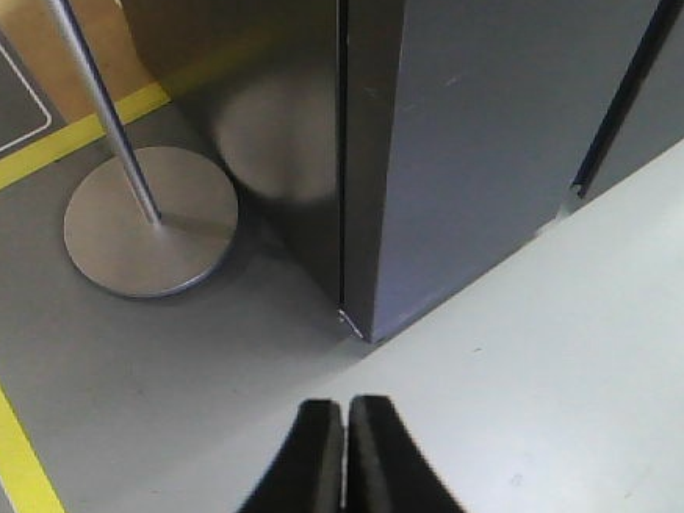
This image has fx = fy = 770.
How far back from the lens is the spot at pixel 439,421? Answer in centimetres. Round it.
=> 109 centimetres.
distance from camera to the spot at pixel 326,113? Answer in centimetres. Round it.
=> 75 centimetres.
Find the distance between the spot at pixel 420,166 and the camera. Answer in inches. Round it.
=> 29 inches.
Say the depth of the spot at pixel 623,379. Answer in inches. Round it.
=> 43 inches.
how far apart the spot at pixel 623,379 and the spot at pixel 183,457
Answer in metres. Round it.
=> 0.63 metres.
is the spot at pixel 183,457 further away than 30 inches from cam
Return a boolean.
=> True
